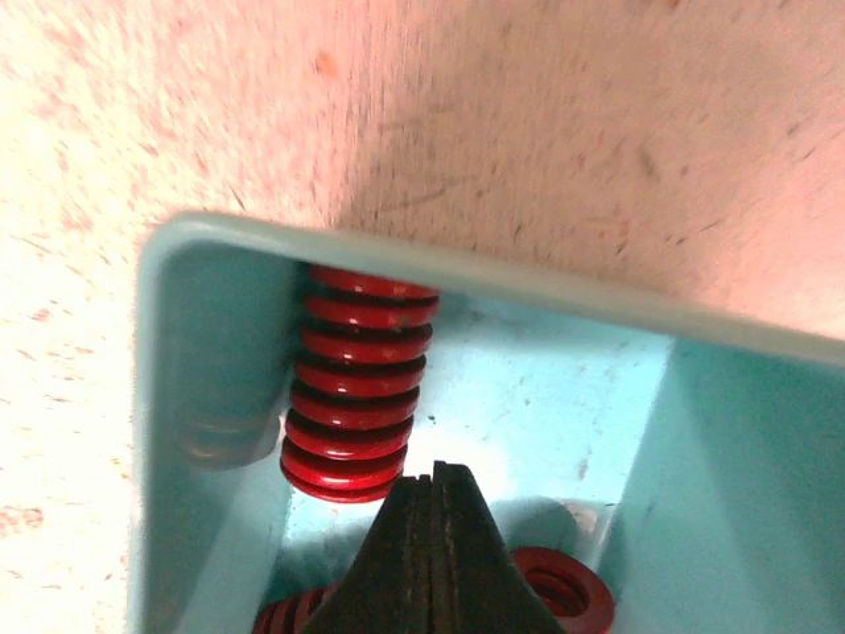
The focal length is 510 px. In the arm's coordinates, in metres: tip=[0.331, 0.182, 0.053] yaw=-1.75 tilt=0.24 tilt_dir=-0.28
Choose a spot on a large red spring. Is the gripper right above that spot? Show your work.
Large red spring: pixel (359, 369)
Going straight down, the gripper lands at: (421, 403)
Error right in the picture ≈ -0.012 m
Error up in the picture ≈ 0.020 m
Picture right, in the arm's axes = (cos(yaw), sin(yaw)) = (cos(-1.75), sin(-1.75)) = (-0.178, -0.984)
Picture up, in the arm's axes = (-sin(yaw), cos(yaw)) = (0.984, -0.178)
Move = error right × picture right + error up × picture up = -0.012 × (-0.178, -0.984) + 0.020 × (0.984, -0.178) = (0.022, 0.008) m
Target = tip + move = (0.331, 0.182) + (0.022, 0.008) = (0.353, 0.190) m
Distance to move = √(0.022² + 0.008²) = 0.023 m
Lined up (within 0.02 m)? 0.023 ≥ 0.02, so no
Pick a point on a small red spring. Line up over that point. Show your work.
Small red spring: pixel (578, 600)
Going straight down, the gripper lands at: (421, 403)
Error right in the picture ≈ 0.041 m
Error up in the picture ≈ -0.051 m
Picture right, in the arm's axes = (cos(yaw), sin(yaw)) = (cos(-1.75), sin(-1.75)) = (-0.178, -0.984)
Picture up, in the arm's axes = (-sin(yaw), cos(yaw)) = (0.984, -0.178)
Move = error right × picture right + error up × picture up = 0.041 × (-0.178, -0.984) + (-0.051) × (0.984, -0.178) = (-0.057, -0.031) m
Target = tip + move = (0.331, 0.182) + (-0.057, -0.031) = (0.274, 0.151) m
Distance to move = √((-0.057)² + (-0.031)²) = 0.065 m
Lined up to begin with (within 0.02 m)? 0.065 ≥ 0.02, so no
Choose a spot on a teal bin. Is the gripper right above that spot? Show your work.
Teal bin: pixel (650, 436)
Going straight down, the gripper lands at: (421, 403)
Error right in the picture ≈ 0.061 m
Error up in the picture ≈ -0.009 m
Picture right, in the arm's axes = (cos(yaw), sin(yaw)) = (cos(-1.75), sin(-1.75)) = (-0.178, -0.984)
Picture up, in the arm's axes = (-sin(yaw), cos(yaw)) = (0.984, -0.178)
Move = error right × picture right + error up × picture up = 0.061 × (-0.178, -0.984) + (-0.009) × (0.984, -0.178) = (-0.020, -0.058) m
Target = tip + move = (0.331, 0.182) + (-0.020, -0.058) = (0.311, 0.124) m
Distance to move = √((-0.020)² + (-0.058)²) = 0.061 m
Lined up (within 0.02 m)? 0.061 ≥ 0.02, so no
